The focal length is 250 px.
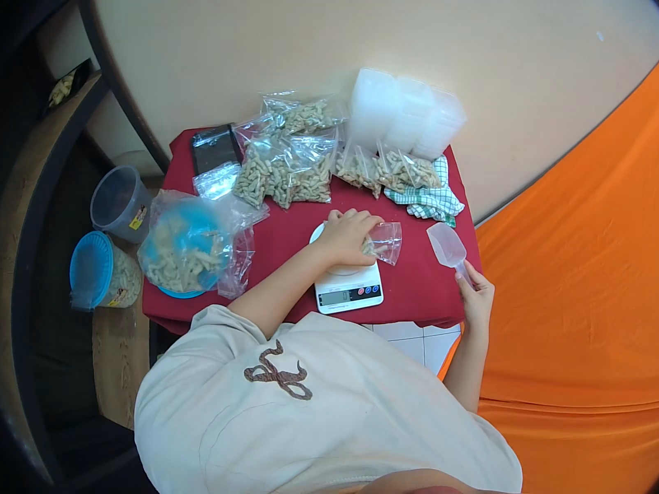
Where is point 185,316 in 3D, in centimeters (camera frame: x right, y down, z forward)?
(-29.9, 14.2, 44.6)

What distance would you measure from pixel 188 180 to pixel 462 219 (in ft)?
2.300

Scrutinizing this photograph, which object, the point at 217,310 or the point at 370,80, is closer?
the point at 217,310

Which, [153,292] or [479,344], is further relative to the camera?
[153,292]

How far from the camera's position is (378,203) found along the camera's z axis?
22.65 inches

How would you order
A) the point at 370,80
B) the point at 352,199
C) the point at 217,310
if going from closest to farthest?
the point at 217,310
the point at 370,80
the point at 352,199

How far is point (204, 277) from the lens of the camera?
44.7 cm

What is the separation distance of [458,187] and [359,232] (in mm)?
396

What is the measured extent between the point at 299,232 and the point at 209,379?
1.307ft

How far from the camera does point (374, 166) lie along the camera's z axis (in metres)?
0.545

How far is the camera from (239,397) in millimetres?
161

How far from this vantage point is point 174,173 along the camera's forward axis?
21.69 inches

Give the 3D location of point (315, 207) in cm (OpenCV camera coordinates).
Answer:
(-3.1, -8.8, 55.9)

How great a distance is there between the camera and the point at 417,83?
0.452m

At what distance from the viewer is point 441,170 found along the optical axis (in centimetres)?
58.4

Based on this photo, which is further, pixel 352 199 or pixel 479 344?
pixel 352 199

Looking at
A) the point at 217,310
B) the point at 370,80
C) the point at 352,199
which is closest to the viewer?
the point at 217,310

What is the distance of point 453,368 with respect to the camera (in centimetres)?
38.9

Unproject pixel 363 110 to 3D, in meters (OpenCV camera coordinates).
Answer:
(0.068, -0.286, 0.470)

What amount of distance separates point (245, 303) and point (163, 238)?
0.274m

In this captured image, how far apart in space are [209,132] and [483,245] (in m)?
1.272

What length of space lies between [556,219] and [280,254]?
3.236ft

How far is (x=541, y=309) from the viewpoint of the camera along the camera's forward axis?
743 mm
